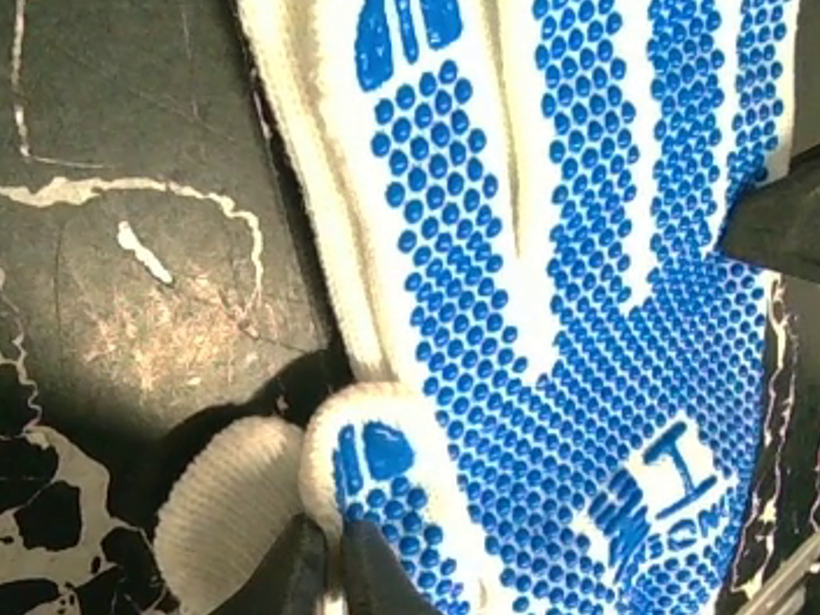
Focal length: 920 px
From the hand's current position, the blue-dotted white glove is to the right.
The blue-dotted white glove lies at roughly 13.4 cm from the camera.
